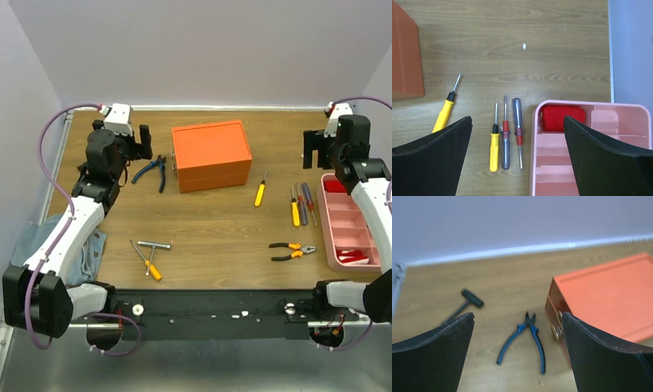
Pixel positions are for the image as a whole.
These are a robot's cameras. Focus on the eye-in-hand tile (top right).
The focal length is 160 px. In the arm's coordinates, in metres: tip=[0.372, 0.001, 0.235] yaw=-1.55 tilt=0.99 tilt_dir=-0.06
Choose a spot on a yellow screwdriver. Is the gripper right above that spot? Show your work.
Yellow screwdriver: pixel (493, 149)
Going straight down, the gripper lands at: (509, 118)
Offset right in the picture ≈ -0.033 m
Offset up in the picture ≈ -0.063 m
Picture right, in the arm's axes = (cos(yaw), sin(yaw)) = (cos(-1.55), sin(-1.55)) = (0.021, -1.000)
Picture up, in the arm's axes = (-sin(yaw), cos(yaw)) = (1.000, 0.021)
Move = offset right · picture right + offset up · picture up = -0.033 · (0.021, -1.000) + (-0.063) · (1.000, 0.021) = (-0.064, 0.032) m
Target = tip + move = (0.372, 0.001) + (-0.064, 0.032) = (0.308, 0.033) m
Distance to move = √((-0.064)² + 0.032²) = 0.072 m
Lined up (within 0.02 m)? 0.072 ≥ 0.02, so no
